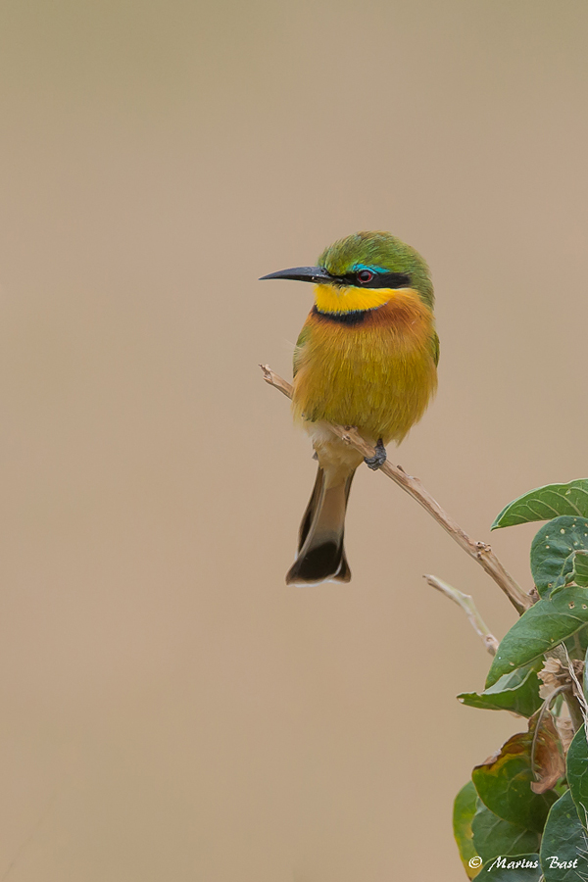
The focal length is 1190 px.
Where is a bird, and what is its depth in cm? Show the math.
Position in the image: (358, 377)
Opposite edges: (317, 583), (384, 233)
Apparent size = sqrt((384 - 317)**2 + (583 - 233)**2) = 356 px
Real size ~ 14.3 cm
Distance = focal length * real size / apparent size = 1190 * 14.3 / 356 = 47.8 cm
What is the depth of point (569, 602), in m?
0.298
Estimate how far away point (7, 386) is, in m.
0.614
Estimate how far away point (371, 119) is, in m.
0.657
